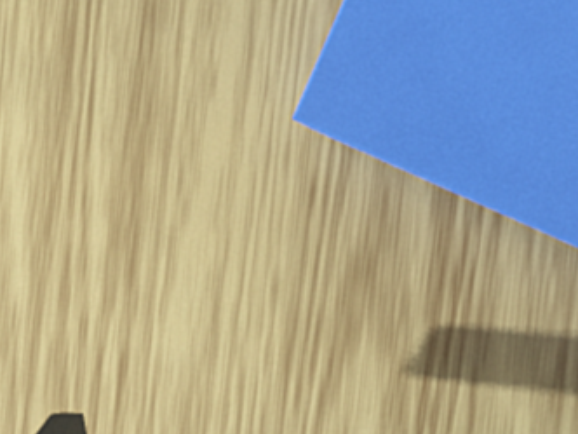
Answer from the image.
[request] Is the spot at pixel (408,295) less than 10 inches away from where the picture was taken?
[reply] yes
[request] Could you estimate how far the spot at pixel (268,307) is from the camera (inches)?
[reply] 5.8 inches
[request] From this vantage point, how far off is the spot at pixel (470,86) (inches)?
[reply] 4.4 inches
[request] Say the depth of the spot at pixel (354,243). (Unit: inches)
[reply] 5.6 inches
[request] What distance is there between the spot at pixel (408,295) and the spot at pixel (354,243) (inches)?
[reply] 0.7 inches
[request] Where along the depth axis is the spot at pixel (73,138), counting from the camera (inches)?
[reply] 6.3 inches
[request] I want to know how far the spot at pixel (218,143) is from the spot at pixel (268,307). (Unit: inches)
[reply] 1.7 inches
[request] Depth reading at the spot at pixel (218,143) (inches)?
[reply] 5.9 inches
